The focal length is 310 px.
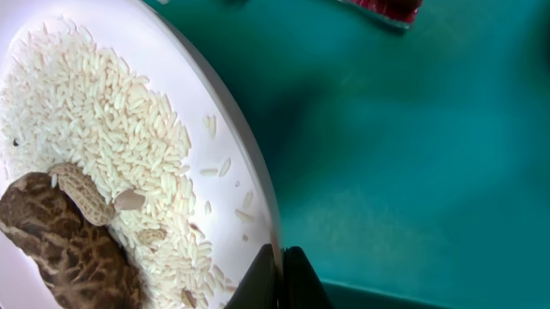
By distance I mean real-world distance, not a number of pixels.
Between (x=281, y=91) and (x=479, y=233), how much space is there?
119 millimetres

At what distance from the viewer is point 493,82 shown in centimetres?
12.4

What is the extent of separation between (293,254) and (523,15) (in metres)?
0.126

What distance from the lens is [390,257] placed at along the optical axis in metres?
0.161

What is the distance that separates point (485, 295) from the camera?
0.487ft

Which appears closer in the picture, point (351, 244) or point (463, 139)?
point (463, 139)

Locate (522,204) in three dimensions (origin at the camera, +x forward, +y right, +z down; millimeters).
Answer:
(132, 111, 22)

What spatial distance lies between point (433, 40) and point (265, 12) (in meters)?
0.079

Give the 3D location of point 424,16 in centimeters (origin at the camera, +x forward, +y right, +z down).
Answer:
(12.6, 6.4, -5.9)

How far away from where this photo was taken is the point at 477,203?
13.8 centimetres

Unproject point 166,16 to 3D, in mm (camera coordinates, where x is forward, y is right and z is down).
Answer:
(168, -60, -76)

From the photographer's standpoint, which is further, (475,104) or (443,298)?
(443,298)

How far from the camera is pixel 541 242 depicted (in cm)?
13.3

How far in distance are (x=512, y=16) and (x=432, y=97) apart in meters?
0.041

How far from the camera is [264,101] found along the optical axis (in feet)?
0.531

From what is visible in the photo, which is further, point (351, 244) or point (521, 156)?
point (351, 244)

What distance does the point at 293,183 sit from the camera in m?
0.169

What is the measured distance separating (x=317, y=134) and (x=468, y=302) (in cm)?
11.6

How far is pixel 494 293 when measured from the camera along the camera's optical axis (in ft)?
0.481

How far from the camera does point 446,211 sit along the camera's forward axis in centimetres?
14.4

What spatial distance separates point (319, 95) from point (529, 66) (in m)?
0.087
